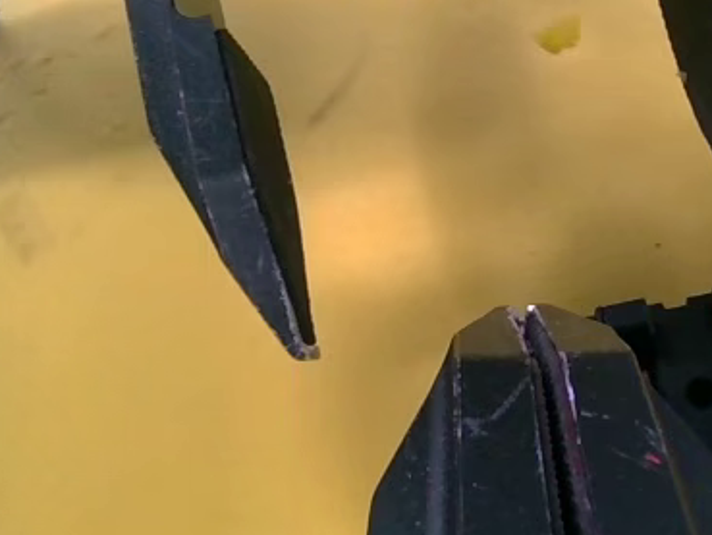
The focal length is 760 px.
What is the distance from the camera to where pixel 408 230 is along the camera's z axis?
0.189 meters

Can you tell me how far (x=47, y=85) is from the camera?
0.905 feet

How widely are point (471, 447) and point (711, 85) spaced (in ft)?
0.300

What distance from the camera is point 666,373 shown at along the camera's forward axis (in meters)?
0.124

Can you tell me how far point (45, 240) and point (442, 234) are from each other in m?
0.122

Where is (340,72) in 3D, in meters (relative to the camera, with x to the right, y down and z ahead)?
(-0.004, -0.058, 0.227)

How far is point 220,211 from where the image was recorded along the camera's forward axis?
0.123 meters

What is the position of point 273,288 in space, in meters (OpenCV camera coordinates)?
(-0.013, 0.003, 0.122)

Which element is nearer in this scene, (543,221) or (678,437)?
(678,437)

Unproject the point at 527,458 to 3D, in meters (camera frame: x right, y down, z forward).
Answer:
(0.015, 0.017, 0.064)

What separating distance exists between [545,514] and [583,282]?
111 millimetres

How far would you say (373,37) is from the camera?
0.751ft

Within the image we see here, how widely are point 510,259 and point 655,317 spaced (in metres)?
0.050

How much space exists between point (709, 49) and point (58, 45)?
0.782ft

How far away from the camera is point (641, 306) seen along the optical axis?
126 millimetres

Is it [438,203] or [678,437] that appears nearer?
[678,437]

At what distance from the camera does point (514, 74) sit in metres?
0.204

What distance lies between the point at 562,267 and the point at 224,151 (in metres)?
0.083

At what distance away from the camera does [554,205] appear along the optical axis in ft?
0.583

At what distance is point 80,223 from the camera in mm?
234
